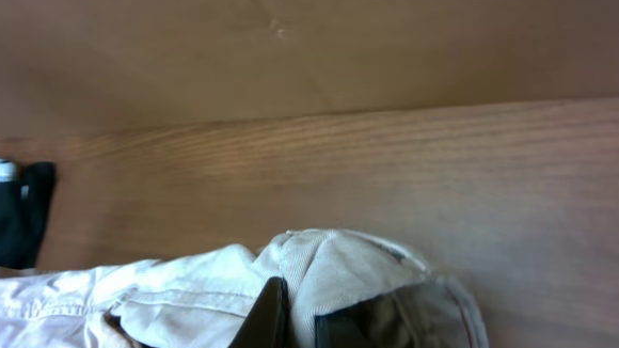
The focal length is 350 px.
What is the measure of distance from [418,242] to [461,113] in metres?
0.119

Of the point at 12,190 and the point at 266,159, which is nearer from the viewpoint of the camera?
the point at 266,159

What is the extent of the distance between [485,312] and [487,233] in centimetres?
5.7

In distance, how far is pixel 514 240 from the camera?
0.260m

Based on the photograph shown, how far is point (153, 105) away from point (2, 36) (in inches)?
5.54

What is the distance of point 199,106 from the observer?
0.380 meters

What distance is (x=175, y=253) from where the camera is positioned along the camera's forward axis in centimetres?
38.8

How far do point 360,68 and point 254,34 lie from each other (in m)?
0.086

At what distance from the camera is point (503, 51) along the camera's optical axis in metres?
0.232

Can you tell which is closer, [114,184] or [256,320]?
[256,320]

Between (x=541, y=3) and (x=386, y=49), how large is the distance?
91 mm

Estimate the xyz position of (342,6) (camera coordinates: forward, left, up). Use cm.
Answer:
(20.9, -2.0, 10.1)

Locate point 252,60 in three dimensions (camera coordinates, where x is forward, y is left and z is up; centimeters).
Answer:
(27.7, 4.6, 9.2)

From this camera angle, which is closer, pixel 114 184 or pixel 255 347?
pixel 255 347

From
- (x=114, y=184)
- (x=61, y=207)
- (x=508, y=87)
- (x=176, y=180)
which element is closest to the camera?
(x=508, y=87)

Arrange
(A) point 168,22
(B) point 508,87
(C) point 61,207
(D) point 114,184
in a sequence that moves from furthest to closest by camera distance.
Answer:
(C) point 61,207
(D) point 114,184
(B) point 508,87
(A) point 168,22

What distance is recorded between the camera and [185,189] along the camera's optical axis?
41.2 cm

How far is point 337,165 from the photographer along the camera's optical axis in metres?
0.339

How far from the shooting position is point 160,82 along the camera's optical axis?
1.089 ft

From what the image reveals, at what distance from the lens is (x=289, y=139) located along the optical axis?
1.220 feet

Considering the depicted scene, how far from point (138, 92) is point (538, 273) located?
1.285 ft

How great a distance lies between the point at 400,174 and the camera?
0.311 metres

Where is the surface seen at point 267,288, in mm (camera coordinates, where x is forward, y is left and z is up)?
(84, 10, -28)
